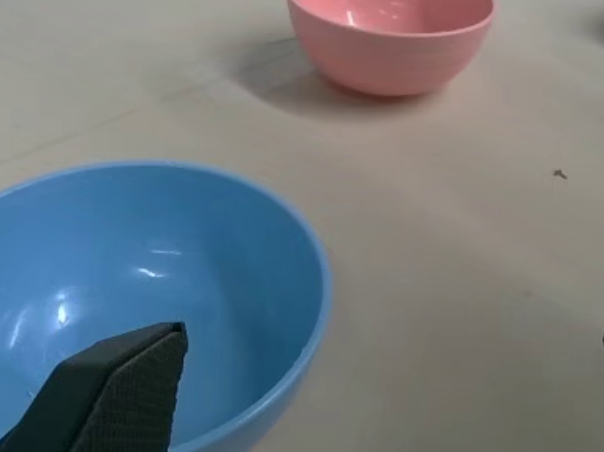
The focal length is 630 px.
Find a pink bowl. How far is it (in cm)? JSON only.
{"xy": [362, 15], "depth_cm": 42.5}
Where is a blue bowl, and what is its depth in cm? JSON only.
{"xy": [78, 256], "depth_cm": 24.4}
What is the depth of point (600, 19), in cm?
51.4
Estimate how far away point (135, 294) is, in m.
0.246
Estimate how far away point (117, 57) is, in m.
0.418
